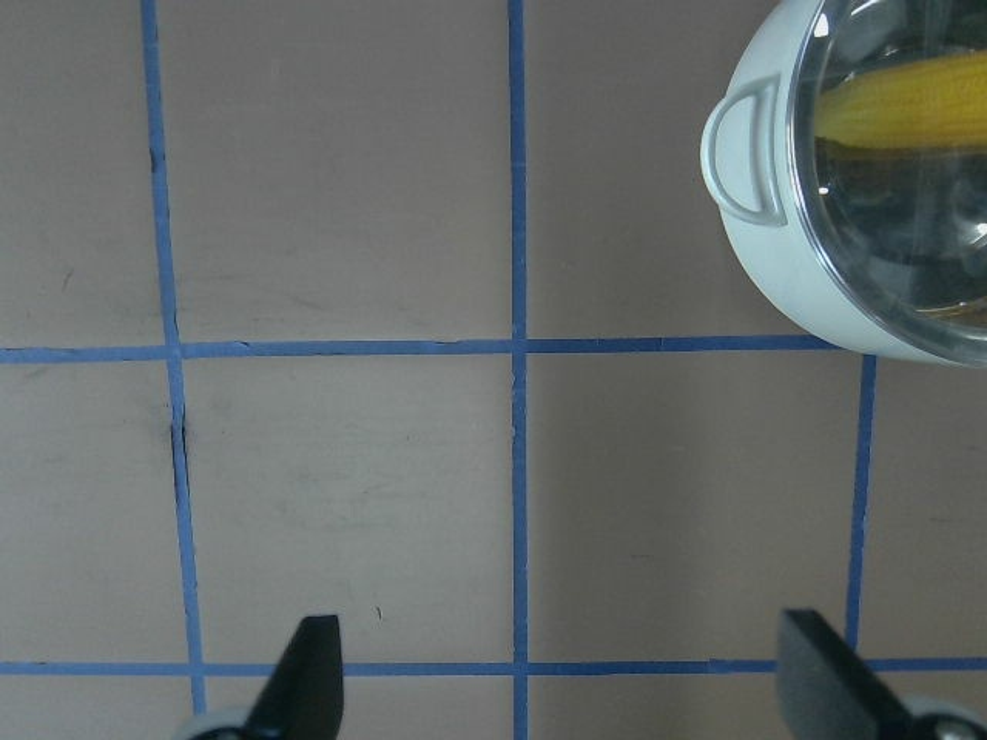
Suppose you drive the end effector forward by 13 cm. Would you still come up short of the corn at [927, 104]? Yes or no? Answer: Yes.
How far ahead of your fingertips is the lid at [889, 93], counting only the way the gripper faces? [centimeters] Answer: 24.1 cm.
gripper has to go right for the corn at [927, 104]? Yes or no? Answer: Yes.
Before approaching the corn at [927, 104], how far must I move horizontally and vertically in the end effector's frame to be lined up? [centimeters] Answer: Right 21.7 cm; up 17.7 cm.
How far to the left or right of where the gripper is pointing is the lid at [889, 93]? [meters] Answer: Right 0.198 m.
